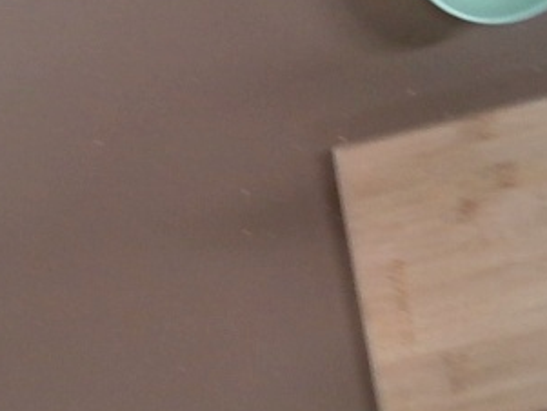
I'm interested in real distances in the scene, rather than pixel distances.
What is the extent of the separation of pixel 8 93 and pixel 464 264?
33.7 cm

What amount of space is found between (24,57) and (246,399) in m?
0.298

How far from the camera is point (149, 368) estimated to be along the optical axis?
20.46 inches

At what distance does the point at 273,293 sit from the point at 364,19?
0.201 m

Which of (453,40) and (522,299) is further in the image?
(522,299)

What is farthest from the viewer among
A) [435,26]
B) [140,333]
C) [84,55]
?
[140,333]

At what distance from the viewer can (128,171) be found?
47.6 centimetres

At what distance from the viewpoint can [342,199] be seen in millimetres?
493

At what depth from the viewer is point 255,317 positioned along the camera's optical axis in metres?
0.520

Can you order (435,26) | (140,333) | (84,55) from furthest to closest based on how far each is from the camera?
1. (140,333)
2. (435,26)
3. (84,55)

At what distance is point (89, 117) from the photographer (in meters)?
0.463

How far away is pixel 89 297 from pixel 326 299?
0.172 m

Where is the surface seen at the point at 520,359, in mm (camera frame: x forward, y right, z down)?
(548, 182, 115)

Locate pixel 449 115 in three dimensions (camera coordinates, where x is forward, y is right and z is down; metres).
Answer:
(0.499, 0.118, -0.061)

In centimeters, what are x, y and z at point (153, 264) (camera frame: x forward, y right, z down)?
(49.8, -8.6, 4.2)

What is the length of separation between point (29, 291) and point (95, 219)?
73mm

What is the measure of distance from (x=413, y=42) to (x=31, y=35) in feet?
0.824

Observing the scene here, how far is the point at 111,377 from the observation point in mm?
518

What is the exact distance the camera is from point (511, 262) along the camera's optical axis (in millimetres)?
523

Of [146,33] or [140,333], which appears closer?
[146,33]

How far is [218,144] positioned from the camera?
481mm

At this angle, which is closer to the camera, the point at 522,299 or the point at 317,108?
the point at 317,108

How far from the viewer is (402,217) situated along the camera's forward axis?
0.501m
